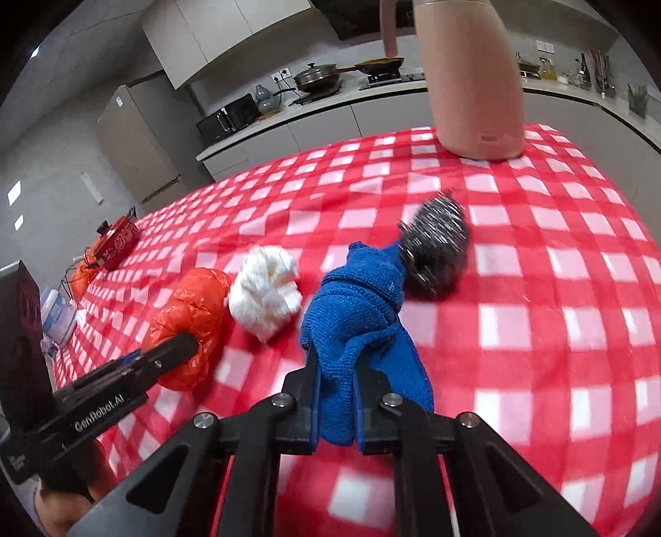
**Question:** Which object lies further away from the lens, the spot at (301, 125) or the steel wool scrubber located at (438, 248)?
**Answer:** The spot at (301, 125), it's more distant.

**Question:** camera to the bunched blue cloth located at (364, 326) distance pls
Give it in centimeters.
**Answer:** The camera is 11.1 centimeters from the bunched blue cloth located at (364, 326).

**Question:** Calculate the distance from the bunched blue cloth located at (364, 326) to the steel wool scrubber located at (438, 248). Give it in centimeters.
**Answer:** They're about 6.8 centimeters apart.

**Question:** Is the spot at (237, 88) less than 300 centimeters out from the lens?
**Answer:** yes

